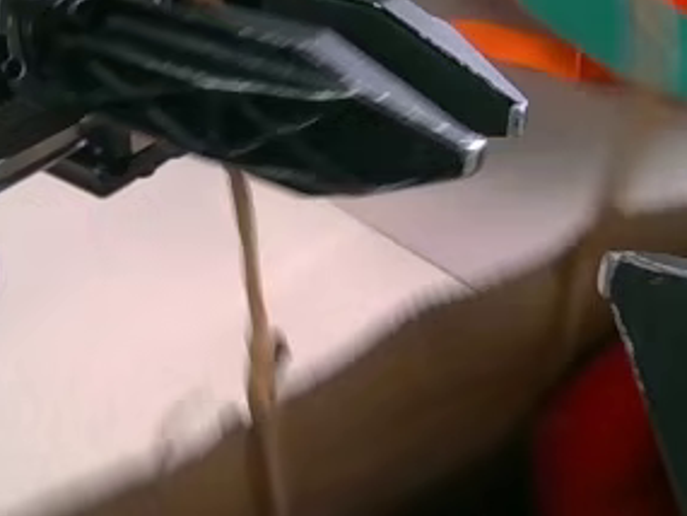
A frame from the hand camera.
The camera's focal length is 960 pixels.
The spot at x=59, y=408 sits 0.347 m from the camera.
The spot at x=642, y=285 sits 0.103 m from the camera.
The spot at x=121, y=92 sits 0.160 m from the camera.
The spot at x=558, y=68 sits 0.483 m from the camera.
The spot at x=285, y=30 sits 0.150 m from the camera.
